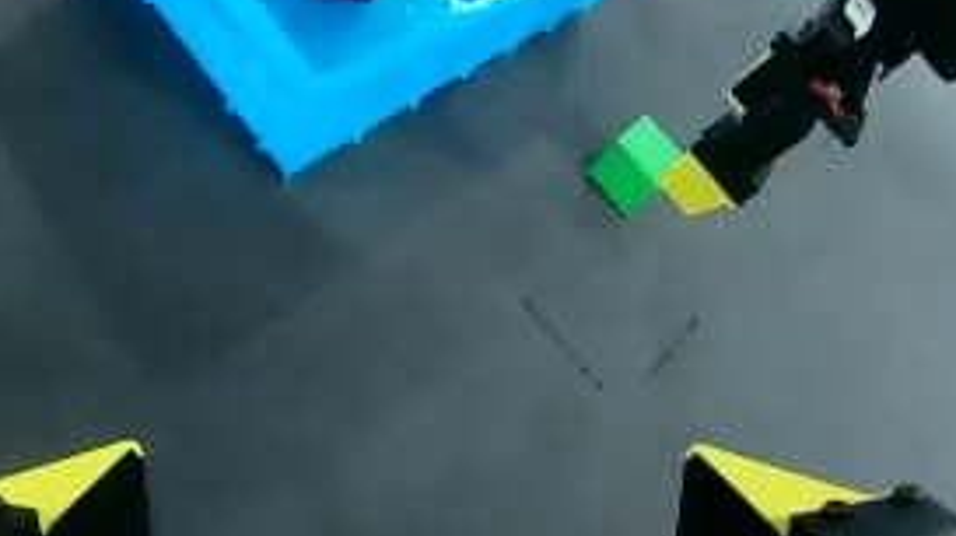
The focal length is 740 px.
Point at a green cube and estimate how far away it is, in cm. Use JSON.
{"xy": [632, 169], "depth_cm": 33.0}
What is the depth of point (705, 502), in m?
0.10
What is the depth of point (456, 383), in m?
0.28
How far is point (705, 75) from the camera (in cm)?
41.6
